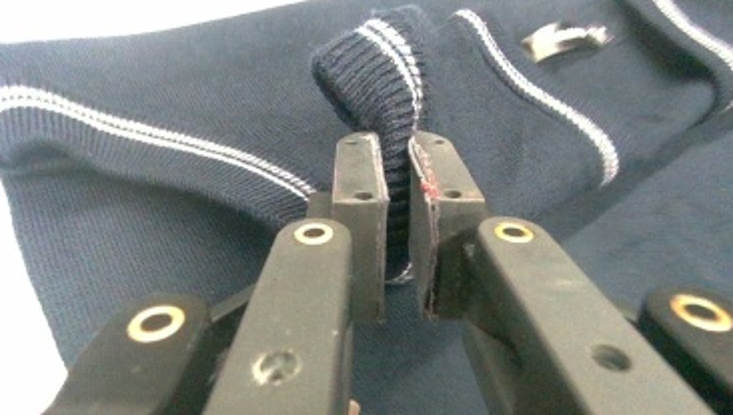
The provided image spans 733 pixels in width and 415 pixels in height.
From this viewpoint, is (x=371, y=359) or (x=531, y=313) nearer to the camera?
(x=531, y=313)

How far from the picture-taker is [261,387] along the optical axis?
2.01 inches

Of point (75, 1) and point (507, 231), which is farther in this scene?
point (75, 1)

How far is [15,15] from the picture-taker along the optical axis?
0.212 metres

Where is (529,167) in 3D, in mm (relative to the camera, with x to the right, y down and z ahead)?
(69, -17, 182)

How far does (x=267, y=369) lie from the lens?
2.17 inches

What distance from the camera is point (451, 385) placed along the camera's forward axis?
0.451 feet

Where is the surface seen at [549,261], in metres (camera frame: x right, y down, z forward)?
(0.031, 0.009, 0.074)

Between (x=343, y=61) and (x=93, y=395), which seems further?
(x=343, y=61)

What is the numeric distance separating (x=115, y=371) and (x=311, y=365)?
0.084ft

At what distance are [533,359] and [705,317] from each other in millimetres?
28

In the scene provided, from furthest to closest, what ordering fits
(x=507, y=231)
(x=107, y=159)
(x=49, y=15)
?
(x=49, y=15), (x=107, y=159), (x=507, y=231)

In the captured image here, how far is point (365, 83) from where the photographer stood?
5.12 inches

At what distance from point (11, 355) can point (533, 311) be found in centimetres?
14.5

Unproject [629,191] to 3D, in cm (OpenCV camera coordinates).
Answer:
(13.0, -0.8, 21.3)

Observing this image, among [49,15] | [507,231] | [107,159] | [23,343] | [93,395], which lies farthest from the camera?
[49,15]

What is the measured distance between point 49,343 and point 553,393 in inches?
5.13

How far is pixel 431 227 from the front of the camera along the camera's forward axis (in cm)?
9.1

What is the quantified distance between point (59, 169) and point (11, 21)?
4.17 inches

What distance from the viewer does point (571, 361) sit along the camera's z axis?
55 mm

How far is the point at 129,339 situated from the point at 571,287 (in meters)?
0.066

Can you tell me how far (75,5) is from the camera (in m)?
0.224

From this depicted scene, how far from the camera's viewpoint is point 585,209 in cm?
20.1
